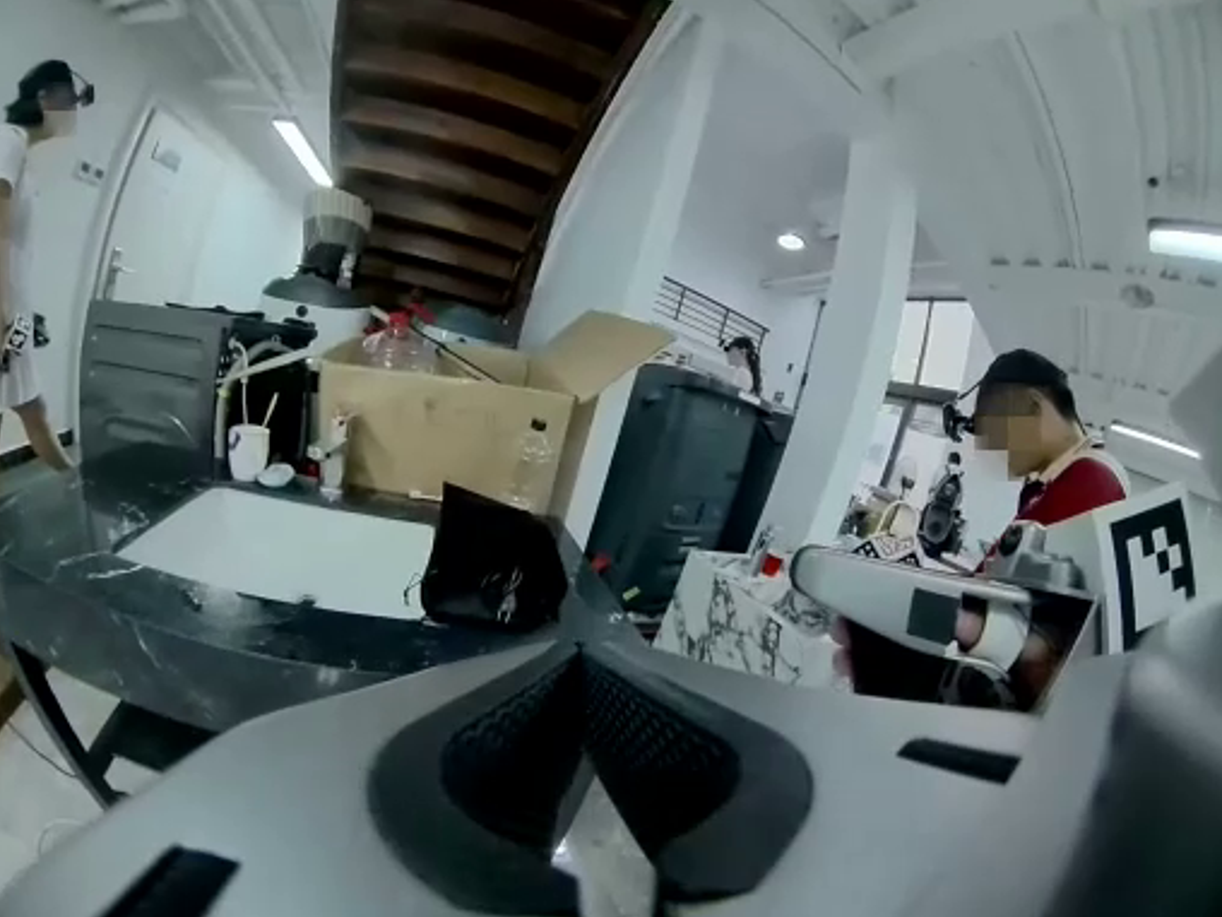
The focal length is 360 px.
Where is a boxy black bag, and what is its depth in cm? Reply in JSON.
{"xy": [494, 559], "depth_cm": 48.2}
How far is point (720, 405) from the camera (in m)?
1.257
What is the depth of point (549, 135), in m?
1.490
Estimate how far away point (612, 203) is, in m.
1.285
